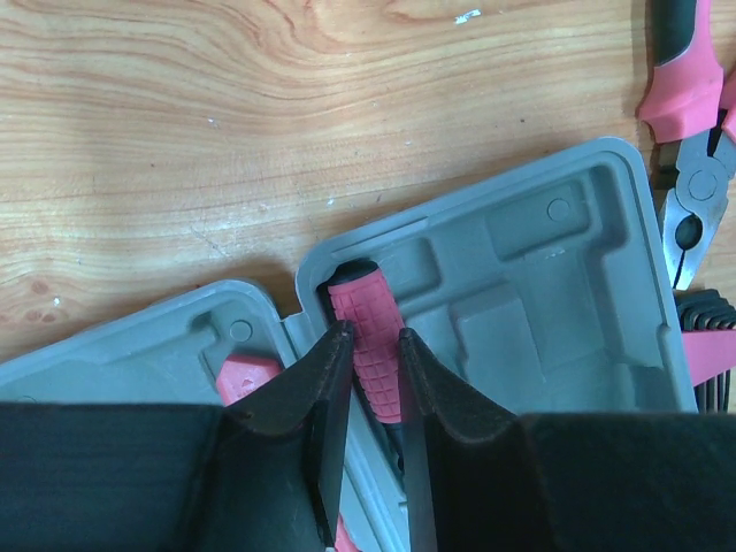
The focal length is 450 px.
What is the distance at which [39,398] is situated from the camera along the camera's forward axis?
0.16 m

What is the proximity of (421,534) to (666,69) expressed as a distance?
6.64 inches

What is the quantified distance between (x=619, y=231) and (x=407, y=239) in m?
0.07

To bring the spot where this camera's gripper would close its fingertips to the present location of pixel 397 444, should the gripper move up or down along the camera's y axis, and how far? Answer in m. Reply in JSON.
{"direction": "down", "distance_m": 0.041}

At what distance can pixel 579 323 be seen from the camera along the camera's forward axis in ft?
0.56

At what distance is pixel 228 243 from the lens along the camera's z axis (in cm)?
16.3

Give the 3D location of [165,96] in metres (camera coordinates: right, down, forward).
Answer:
(-0.071, -0.063, 0.151)

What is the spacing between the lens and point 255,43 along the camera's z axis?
5.93 inches

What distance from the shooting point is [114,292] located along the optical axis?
162 millimetres

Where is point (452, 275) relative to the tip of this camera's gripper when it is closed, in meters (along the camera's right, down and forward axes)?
(0.029, -0.020, 0.013)

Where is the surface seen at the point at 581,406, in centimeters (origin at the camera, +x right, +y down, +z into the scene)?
(8.4, 5.1, 18.2)

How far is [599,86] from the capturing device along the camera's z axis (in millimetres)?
165

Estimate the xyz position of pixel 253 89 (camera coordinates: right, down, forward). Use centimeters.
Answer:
(-4.2, -6.6, 15.3)

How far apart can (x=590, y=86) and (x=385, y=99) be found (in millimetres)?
76

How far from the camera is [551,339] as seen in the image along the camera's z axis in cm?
17.0

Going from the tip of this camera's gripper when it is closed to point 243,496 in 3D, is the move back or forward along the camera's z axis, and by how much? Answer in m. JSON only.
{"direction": "back", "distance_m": 0.103}

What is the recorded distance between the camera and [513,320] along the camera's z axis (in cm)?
16.1

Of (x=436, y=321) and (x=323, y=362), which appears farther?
(x=436, y=321)

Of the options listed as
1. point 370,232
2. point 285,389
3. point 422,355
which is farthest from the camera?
point 370,232

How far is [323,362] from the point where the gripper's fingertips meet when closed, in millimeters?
44

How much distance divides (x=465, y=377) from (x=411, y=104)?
0.10m

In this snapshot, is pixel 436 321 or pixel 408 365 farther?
pixel 436 321

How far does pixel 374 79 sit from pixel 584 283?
107 mm

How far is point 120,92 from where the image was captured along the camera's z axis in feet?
0.49

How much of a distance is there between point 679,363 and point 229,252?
0.555 feet

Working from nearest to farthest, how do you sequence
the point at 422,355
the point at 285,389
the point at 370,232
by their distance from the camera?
the point at 285,389, the point at 422,355, the point at 370,232
